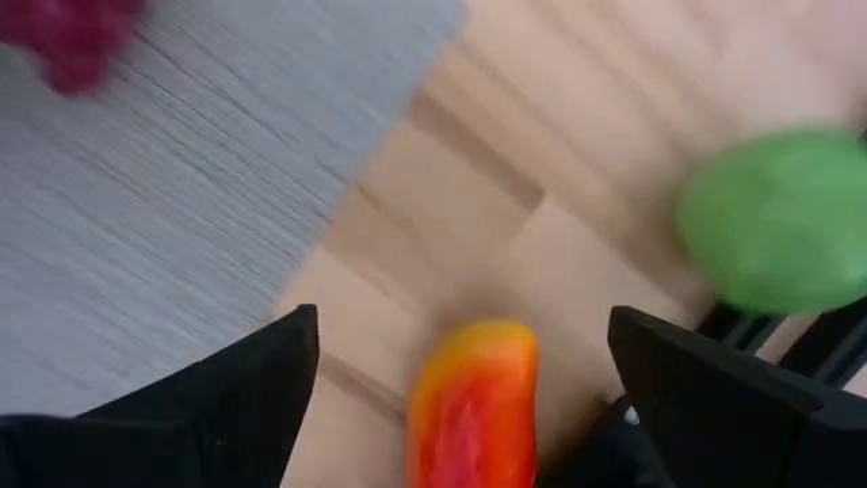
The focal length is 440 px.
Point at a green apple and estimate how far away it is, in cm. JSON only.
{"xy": [778, 221], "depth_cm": 17.9}
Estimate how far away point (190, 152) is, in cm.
20.7
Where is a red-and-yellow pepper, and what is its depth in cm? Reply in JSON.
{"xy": [472, 404], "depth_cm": 18.5}
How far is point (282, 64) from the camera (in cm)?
20.4
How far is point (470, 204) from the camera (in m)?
0.221
